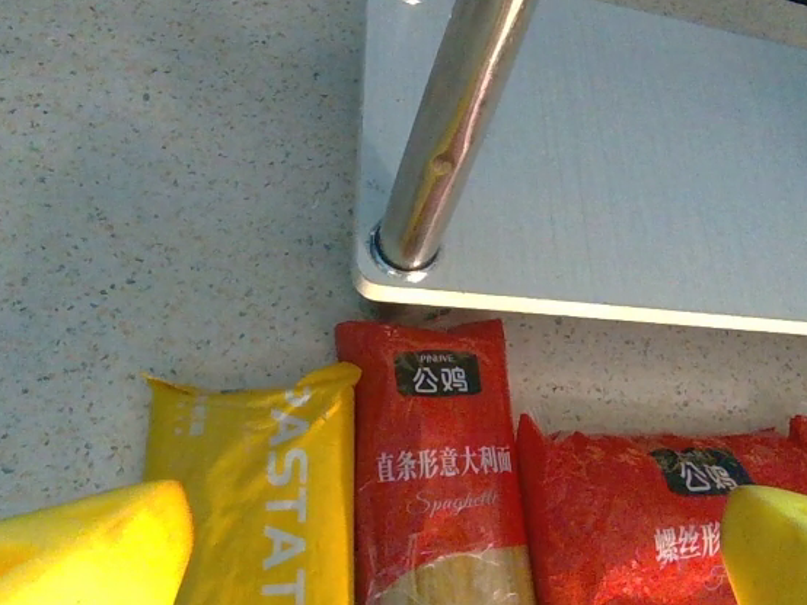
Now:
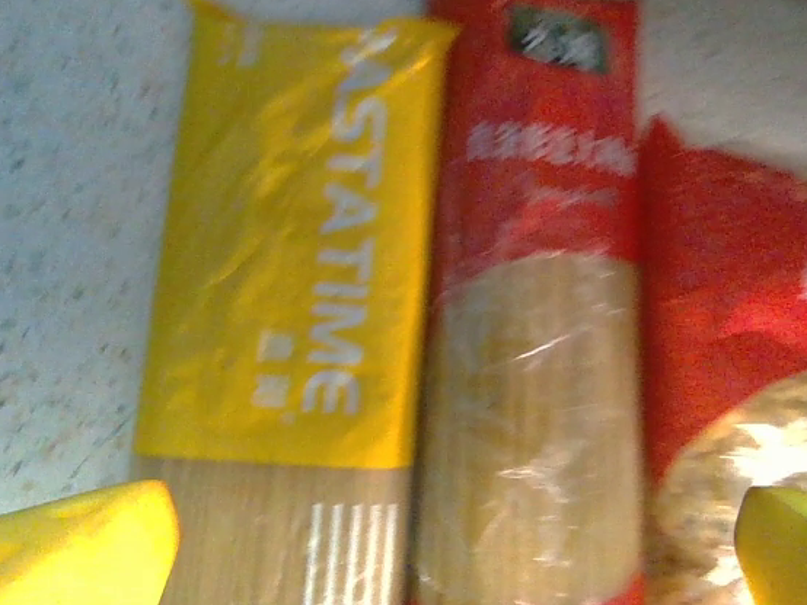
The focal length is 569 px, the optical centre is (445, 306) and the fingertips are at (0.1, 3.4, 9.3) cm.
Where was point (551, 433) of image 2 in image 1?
out of view
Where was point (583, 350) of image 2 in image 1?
out of view
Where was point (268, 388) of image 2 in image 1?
out of view
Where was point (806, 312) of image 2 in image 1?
[661, 571]
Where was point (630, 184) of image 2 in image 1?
[507, 481]
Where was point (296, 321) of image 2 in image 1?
out of view
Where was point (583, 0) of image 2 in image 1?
[455, 331]
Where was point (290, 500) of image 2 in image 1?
out of view
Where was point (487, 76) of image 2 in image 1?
[385, 415]
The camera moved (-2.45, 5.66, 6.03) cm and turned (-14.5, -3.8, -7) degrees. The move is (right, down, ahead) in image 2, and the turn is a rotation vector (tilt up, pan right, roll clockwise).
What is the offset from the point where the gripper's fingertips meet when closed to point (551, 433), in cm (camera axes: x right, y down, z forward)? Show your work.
Match in image 1: out of view, so can't triangulate
Estimated depth: about 17.7 cm
Right of the camera = (x - centre x) * depth / focal length = (551 - 445) * 17.7 / 569 = 3.3 cm
Down from the camera = (y - centre y) * depth / focal length = (433 - 306) * 17.7 / 569 = 4.0 cm
From the fingertips = (right, down, depth) - fingertips = (3.3, 4.0, 17.7) - (0.1, 3.4, 9.3) = (3.2, 0.6, 8.4) cm
Between the fingers? no
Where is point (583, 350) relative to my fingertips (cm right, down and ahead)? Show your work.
Match in image 1: out of view, so can't triangulate
Estimated depth: about 18.1 cm
Right of the camera = (x - centre x) * depth / focal length = (583 - 445) * 18.1 / 569 = 4.4 cm
Down from the camera = (y - centre y) * depth / focal length = (350 - 306) * 18.1 / 569 = 1.4 cm
From the fingertips = (right, down, depth) - fingertips = (4.4, 1.4, 18.1) - (0.1, 3.4, 9.3) = (4.3, -2.0, 8.8) cm
Between the fingers? no
